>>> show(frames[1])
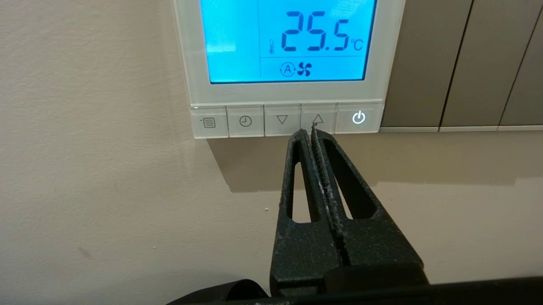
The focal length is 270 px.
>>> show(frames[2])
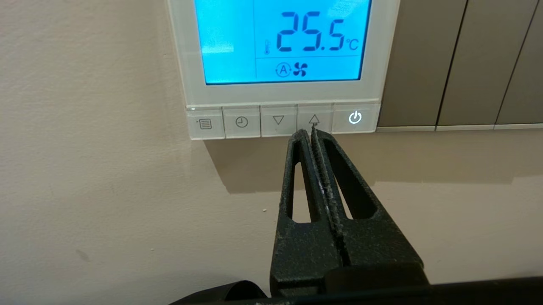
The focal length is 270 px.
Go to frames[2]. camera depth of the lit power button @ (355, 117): 123 millimeters
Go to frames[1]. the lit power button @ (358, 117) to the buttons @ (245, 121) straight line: 51 millimeters
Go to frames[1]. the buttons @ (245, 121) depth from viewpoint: 120 millimeters
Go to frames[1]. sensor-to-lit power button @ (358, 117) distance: 123 millimeters
